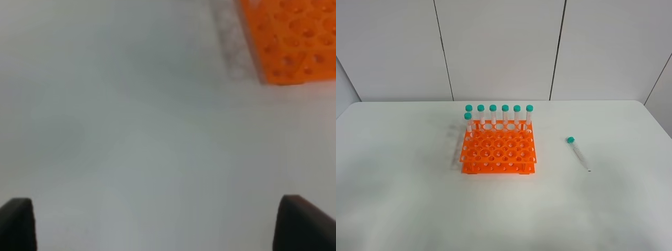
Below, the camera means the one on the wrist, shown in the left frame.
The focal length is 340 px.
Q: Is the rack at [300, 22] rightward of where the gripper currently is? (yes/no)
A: yes
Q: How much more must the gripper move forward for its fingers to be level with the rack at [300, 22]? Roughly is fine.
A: about 0.26 metres
